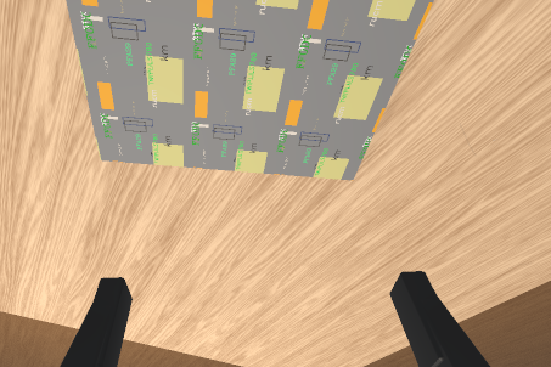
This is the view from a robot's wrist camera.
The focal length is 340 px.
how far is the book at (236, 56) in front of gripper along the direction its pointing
15.7 cm.

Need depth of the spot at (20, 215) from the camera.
33.7 cm.

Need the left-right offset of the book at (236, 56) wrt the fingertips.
0.5 cm left.

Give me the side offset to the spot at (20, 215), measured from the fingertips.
21.5 cm left.

